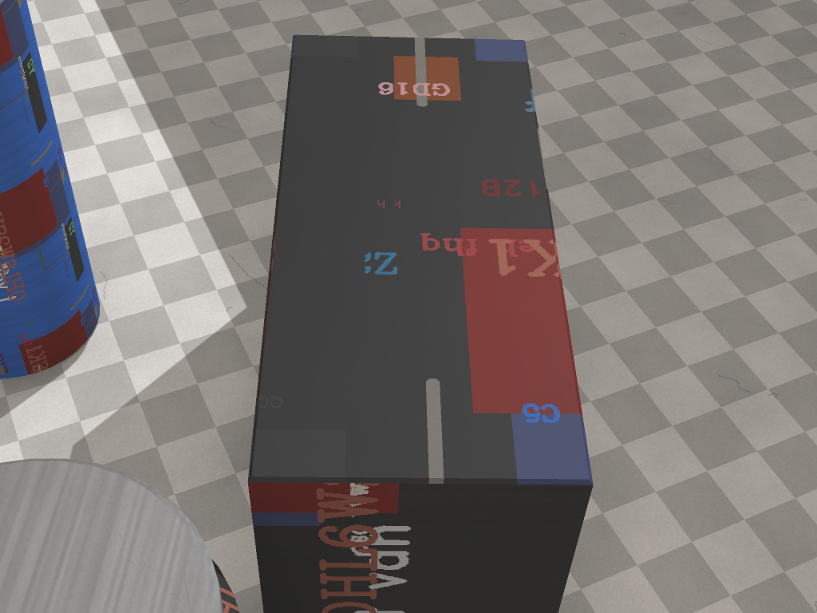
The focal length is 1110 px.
[request] Depth-wise, how much farther is the point at 238,128 than the point at 10,183, in centimeters? Answer in JSON.
[reply] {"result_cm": 14.8}
[request] Which is closest to the camera between the point at 261,44 and the point at 570,503? Answer in JSON.
[reply] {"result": "point at 570,503"}
[request] Give the depth of the point at 566,418 relative to the camera. Give it in centimeters. Answer in JSON.
[reply] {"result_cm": 23.4}
[request] Looking at this photo, what's the depth of the box located at 415,341, in centimeters? Answer in JSON.
[reply] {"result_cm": 24.8}
